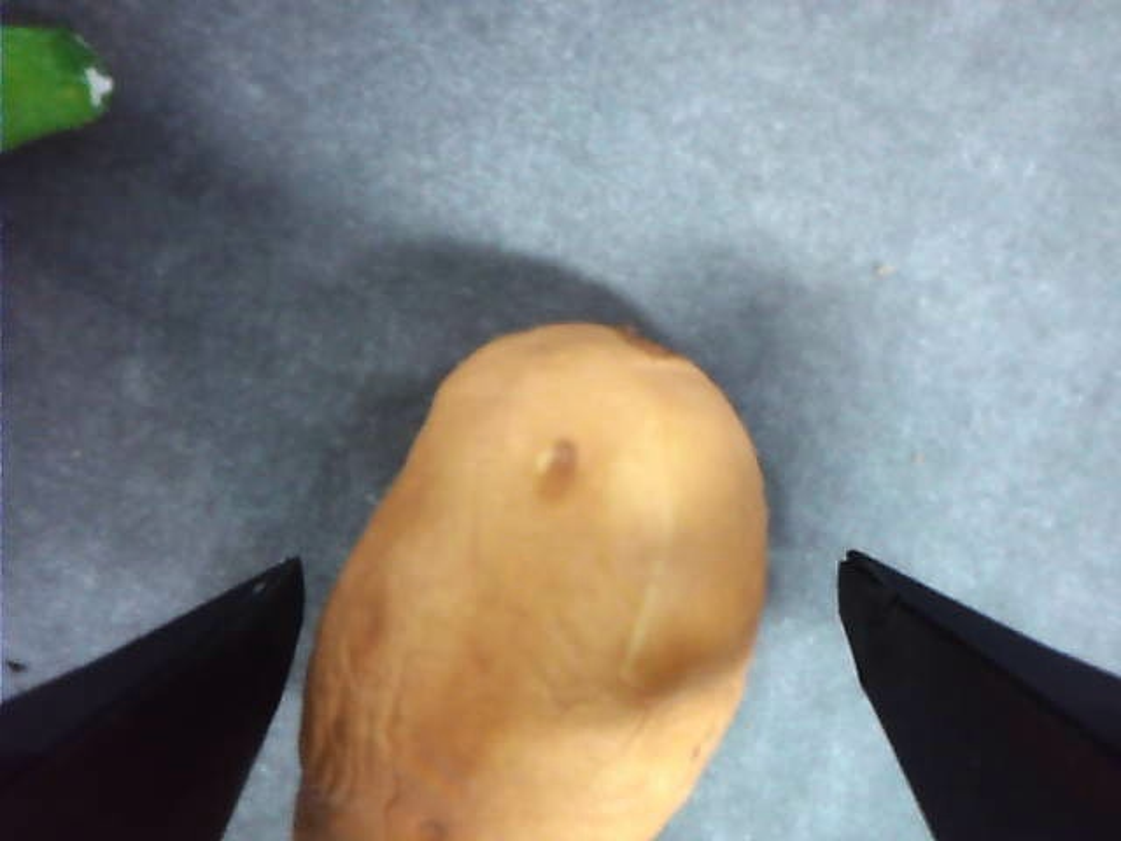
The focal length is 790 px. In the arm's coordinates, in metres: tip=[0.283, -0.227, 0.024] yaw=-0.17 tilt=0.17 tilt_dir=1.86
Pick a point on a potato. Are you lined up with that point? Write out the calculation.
Potato: pixel (550, 580)
Spot straight below the gripper: (573, 582)
Offset right in the picture: about 0.000 m
Offset up in the picture: about 0.015 m
Picture right, in the arm's axes = (cos(yaw), sin(yaw)) = (cos(-0.17), sin(-0.17)) = (0.986, -0.169)
Picture up, in the arm's axes = (-sin(yaw), cos(yaw)) = (0.169, 0.986)
Move = offset right * picture right + offset up * picture up = 0.000 * (0.986, -0.169) + 0.015 * (0.169, 0.986) = (0.003, 0.015) m
New position = tip + move = (0.283, -0.227) + (0.003, 0.015) = (0.286, -0.212) m
Distance to move = sqrt(0.003^2 + 0.015^2) = 0.015 m
Lined up (within 0.02 m)? 0.015 < 0.02, so yes
